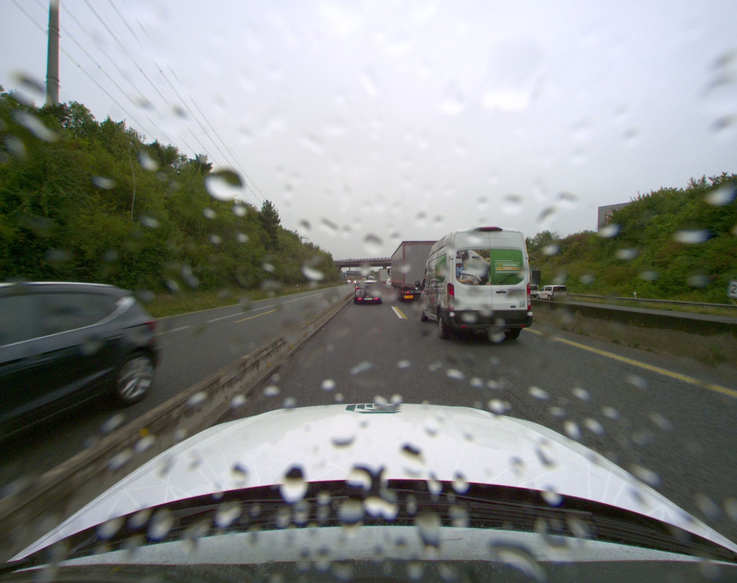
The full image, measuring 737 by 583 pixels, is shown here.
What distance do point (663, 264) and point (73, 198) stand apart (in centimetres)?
4662

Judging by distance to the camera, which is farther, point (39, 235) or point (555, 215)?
point (555, 215)

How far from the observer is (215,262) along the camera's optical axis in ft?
89.6

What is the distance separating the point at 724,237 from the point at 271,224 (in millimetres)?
53929

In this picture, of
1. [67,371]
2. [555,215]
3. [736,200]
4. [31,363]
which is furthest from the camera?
[736,200]

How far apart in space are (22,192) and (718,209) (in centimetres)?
4813

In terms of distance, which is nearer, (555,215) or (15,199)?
(15,199)

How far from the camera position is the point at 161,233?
1949 centimetres

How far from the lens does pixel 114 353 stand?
12.5 feet

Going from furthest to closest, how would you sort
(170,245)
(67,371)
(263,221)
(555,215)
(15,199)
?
(263,221) → (170,245) → (555,215) → (15,199) → (67,371)

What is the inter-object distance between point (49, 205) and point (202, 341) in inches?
473

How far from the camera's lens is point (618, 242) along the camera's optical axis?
46899 millimetres

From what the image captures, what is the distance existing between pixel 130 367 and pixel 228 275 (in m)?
27.9

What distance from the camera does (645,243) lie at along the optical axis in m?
43.7

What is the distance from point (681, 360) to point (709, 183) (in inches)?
1941

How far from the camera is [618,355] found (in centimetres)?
669

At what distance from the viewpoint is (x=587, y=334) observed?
9054 mm

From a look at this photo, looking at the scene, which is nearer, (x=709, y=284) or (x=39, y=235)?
(x=39, y=235)

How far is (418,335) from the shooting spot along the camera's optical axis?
30.1 feet

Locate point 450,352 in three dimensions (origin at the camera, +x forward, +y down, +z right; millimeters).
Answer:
(7314, 1302, 1796)

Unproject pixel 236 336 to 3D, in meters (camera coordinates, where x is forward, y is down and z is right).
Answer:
(9.10, 1.20, -3.63)

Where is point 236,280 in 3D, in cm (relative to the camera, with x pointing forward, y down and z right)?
(3289, -113, -1317)

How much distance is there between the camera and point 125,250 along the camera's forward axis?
17225mm
